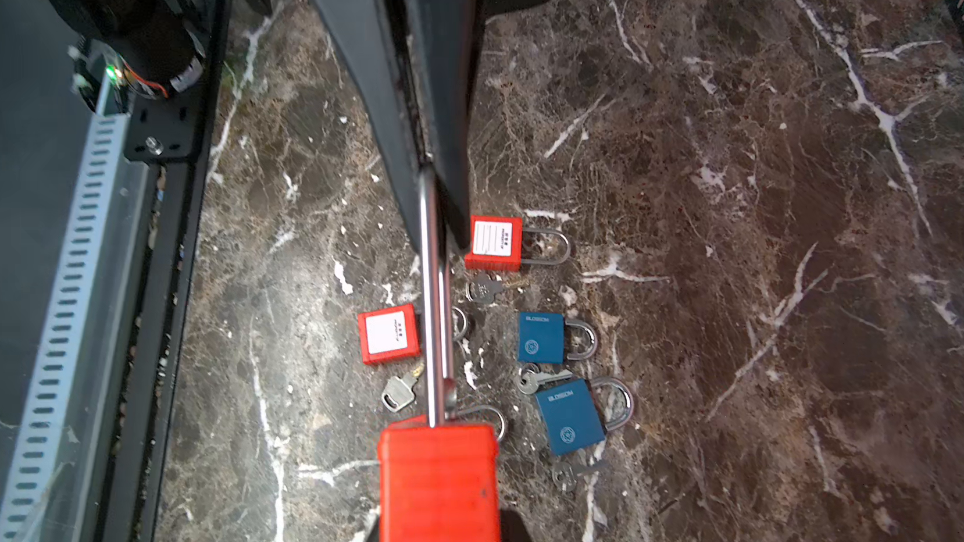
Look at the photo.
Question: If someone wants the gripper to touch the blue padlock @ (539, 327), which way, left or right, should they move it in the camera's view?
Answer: Right.

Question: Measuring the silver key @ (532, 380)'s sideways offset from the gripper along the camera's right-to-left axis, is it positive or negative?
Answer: Negative.

